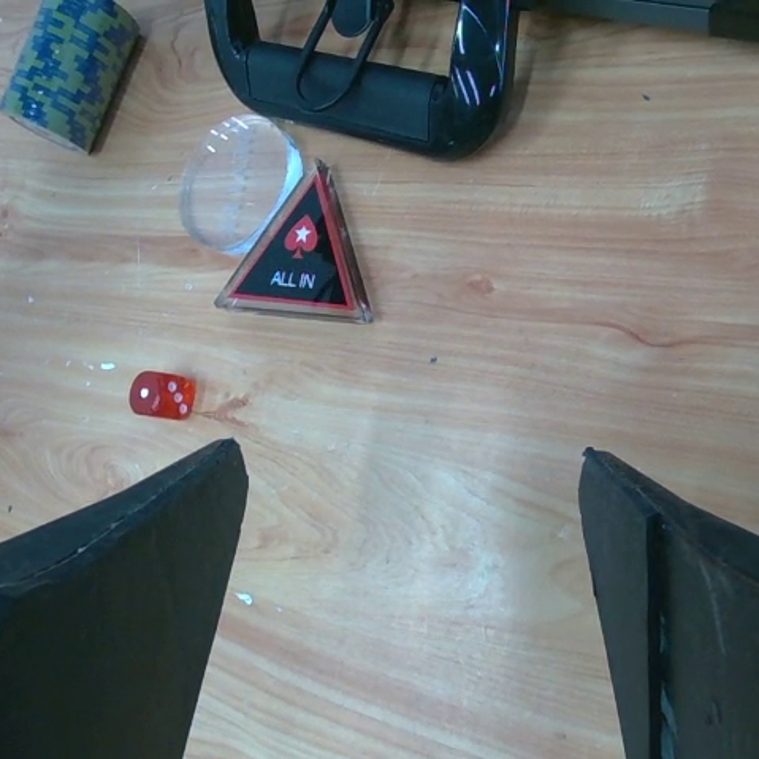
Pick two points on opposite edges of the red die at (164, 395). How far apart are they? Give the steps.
Physical size ≈ 2.3 cm
Edge pixels: (131, 391), (194, 399)
Size in the image = √((194 - 131)² + (399 - 391)²) = 64 px
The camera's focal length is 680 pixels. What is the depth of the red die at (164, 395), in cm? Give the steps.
Distance from the camera = focal length · physical size / size in the image = 680 · 2.3 / 64 = 24.4 cm
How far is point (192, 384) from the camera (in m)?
0.274
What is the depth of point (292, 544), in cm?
24.2
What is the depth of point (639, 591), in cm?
10.2
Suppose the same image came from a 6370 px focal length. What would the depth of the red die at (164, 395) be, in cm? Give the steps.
Distance from the camera = focal length · physical size / size in the image = 6370 · 2.3 / 64 = 228.9 cm
